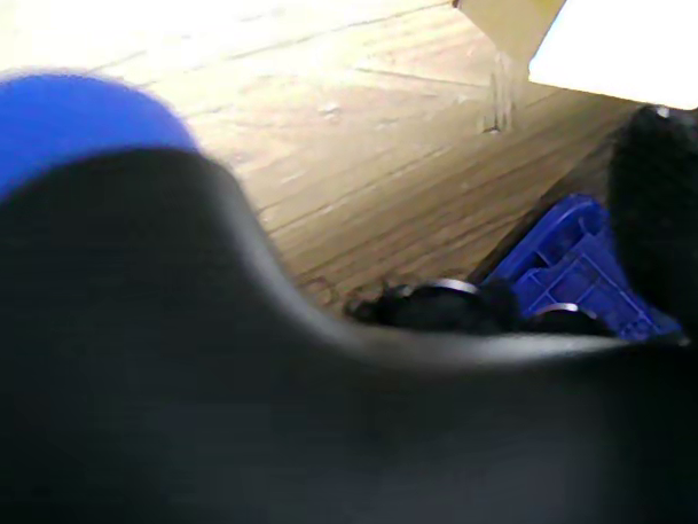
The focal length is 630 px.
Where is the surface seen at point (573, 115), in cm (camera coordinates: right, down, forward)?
(11.3, -7.5, 30.3)

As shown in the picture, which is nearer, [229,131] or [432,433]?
[432,433]

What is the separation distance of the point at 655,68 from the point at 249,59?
0.492ft

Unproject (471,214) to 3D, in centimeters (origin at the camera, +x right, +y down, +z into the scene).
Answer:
(6.4, -2.4, 31.7)

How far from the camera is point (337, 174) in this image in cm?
24.9

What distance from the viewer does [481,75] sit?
0.823 ft

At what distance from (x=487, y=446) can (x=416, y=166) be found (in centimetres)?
22.6

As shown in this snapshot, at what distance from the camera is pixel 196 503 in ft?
0.17

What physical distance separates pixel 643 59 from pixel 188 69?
157 mm

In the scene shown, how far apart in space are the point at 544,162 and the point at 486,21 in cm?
12.6

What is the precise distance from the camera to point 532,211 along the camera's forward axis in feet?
1.14

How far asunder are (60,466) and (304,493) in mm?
19

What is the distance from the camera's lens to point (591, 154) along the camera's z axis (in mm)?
340

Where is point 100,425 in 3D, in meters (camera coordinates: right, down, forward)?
(-0.019, 0.013, 0.054)

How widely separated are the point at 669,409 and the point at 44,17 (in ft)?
0.54

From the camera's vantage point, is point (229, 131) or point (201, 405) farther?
point (229, 131)

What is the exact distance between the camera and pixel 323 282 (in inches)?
11.57

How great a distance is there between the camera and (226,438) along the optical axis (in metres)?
0.05

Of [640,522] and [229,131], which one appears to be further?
[229,131]

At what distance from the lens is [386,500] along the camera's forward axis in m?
0.05

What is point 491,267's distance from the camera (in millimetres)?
369
